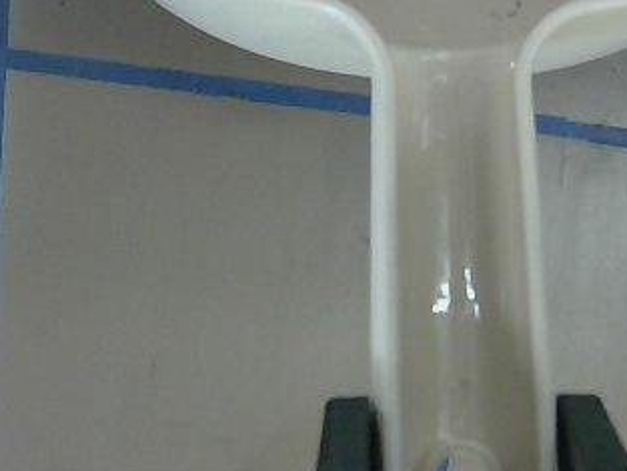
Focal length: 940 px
How much distance separates the camera from the surface at (433, 263)? Measure in millimeters. Digits only.
165
What is the direct line distance between the surface at (445, 301) and the surface at (251, 59)? Measure in millimeters. Digits only.
309
Distance from the surface at (169, 337) to the surface at (433, 263)? Measure in millimeters. Digits only.
335
Relative to the camera, is the surface at (445, 301) nearer than the surface at (137, 245)? Reply YES or NO.
YES
What distance is there between the surface at (603, 239) and the surface at (257, 29)? Measure in millimeters. Digits only.
335
